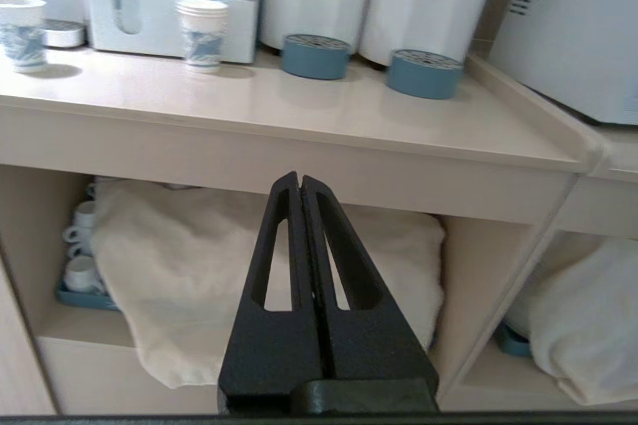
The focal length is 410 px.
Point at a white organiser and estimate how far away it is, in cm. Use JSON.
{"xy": [157, 40], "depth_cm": 69.7}
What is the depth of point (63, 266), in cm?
87.0
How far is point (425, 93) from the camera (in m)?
0.665
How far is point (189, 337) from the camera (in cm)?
81.7
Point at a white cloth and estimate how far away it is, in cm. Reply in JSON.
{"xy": [174, 236], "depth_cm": 81.5}
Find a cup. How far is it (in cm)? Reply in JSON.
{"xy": [202, 14], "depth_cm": 60.8}
